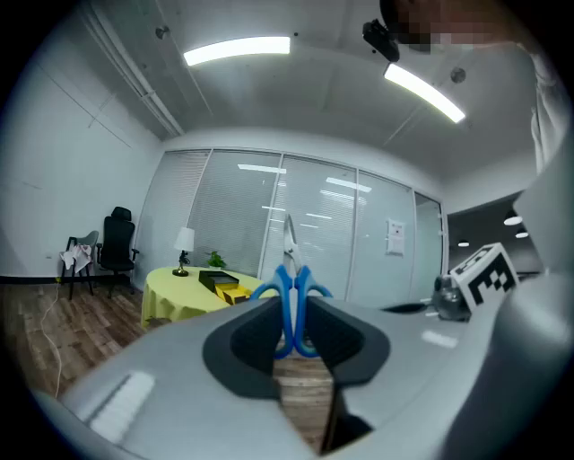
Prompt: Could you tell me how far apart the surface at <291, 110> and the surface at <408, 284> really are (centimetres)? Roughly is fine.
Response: 342

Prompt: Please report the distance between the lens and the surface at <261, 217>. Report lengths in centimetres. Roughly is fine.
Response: 165

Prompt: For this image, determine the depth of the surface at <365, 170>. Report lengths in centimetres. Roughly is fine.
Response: 177

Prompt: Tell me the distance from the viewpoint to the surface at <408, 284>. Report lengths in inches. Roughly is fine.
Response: 62

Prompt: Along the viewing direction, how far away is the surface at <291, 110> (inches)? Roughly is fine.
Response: 75

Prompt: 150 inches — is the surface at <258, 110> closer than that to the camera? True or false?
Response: true

